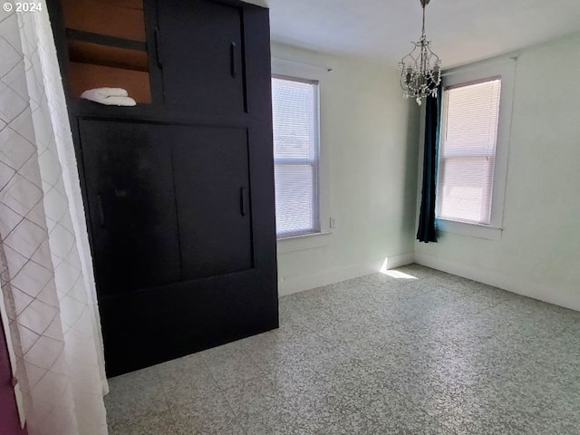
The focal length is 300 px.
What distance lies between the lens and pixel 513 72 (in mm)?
2947

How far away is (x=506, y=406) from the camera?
1617 millimetres

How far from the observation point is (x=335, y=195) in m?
3.33

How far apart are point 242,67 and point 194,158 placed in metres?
0.71

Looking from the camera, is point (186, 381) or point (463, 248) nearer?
point (186, 381)

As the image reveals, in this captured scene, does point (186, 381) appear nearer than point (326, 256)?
Yes

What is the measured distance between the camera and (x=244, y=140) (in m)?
2.15

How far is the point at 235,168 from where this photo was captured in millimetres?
2143

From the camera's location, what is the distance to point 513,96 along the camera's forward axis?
2.97 m

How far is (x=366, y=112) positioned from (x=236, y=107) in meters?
1.85

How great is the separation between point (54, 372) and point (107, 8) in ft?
6.28

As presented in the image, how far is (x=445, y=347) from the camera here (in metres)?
2.19

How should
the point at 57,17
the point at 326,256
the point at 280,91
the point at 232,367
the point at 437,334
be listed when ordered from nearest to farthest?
the point at 57,17 < the point at 232,367 < the point at 437,334 < the point at 280,91 < the point at 326,256

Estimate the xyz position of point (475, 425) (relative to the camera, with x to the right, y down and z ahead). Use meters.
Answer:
(0.92, 1.04, 1.50)

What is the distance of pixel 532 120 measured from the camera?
2869mm

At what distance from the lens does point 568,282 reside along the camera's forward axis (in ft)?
9.09

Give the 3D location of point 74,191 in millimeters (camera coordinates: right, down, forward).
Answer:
(-1013, -122, 1418)

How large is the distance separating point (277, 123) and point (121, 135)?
57.0 inches

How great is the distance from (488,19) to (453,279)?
2.58m

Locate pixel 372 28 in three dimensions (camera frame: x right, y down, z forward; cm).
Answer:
(67, -153, 244)

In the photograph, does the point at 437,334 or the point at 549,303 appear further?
the point at 549,303

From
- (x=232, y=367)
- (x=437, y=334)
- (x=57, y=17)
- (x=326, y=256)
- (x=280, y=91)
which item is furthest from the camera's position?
(x=326, y=256)

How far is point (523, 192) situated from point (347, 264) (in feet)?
6.27
